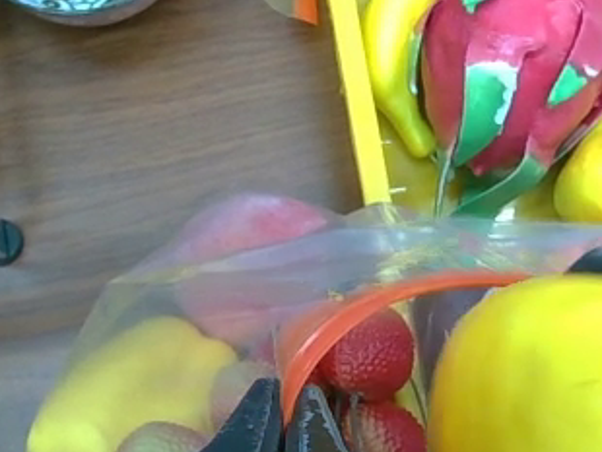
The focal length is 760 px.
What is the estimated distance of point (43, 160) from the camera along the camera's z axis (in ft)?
1.305

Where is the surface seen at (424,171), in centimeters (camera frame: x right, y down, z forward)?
(6.5, -2.8, 39.7)

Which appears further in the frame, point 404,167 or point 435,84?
point 404,167

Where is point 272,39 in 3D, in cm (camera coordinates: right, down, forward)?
(-1.5, -10.0, 41.6)

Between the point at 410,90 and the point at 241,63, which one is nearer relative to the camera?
the point at 410,90

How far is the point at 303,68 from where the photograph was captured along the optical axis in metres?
0.413

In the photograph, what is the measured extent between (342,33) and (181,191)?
0.116 metres

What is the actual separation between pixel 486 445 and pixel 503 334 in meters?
0.017

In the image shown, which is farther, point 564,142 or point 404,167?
point 404,167

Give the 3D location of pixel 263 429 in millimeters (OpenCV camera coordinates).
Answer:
(-6, 31, 115)

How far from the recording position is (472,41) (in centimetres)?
32.7

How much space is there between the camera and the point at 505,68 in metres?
0.320

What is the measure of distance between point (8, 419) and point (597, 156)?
1.007 feet

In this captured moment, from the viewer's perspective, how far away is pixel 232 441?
11.0 centimetres

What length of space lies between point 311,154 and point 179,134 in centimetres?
7.0

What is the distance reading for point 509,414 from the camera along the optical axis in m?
0.104

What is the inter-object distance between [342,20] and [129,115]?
0.126 metres

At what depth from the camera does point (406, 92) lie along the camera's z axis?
14.88 inches

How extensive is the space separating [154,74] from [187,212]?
0.078 meters

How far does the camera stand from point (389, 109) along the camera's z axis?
385 mm

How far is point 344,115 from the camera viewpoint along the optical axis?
0.407 m
